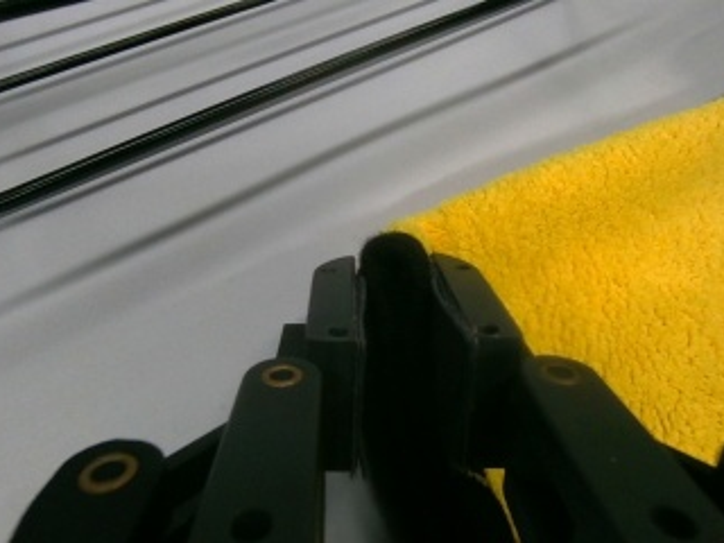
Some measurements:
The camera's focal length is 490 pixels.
How far from the camera would you say the yellow cloth at 654,261 is (inches)? Format: JSON -> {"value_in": 4.6}
Say the depth of the spot at pixel 365,512. In inches, please. Format: JSON -> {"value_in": 3.3}
i need the depth for the spot at pixel 222,354
In inches, please. Format: JSON -> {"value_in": 4.3}
Which one is more in the foreground, the spot at pixel 148,254 or the spot at pixel 412,347? Format: JSON -> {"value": "spot at pixel 412,347"}
depth of the spot at pixel 21,123
In inches, please. Format: JSON -> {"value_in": 4.9}
Give me the range from the camera to the spot at pixel 673,109. In inches, please. Format: JSON -> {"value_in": 6.3}
